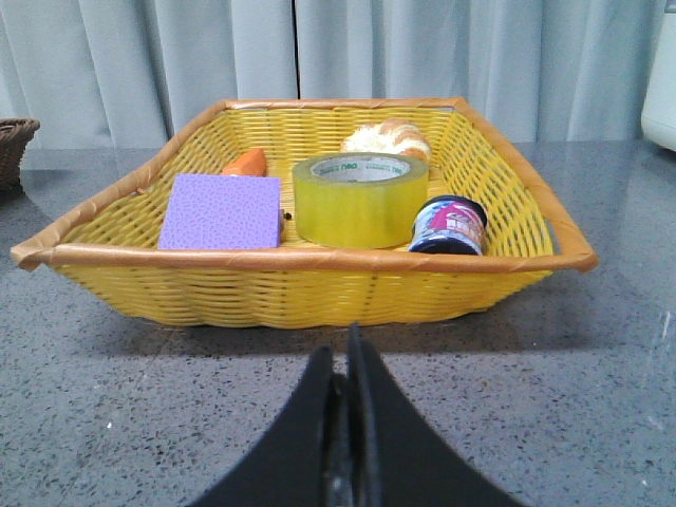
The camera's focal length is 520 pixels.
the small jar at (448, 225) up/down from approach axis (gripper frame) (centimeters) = down 2.9
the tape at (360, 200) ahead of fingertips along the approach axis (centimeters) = 26.5
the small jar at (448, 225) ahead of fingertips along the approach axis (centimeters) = 19.5
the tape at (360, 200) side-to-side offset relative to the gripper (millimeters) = right 14
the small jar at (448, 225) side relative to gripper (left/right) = right
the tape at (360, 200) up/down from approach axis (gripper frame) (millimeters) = down 33
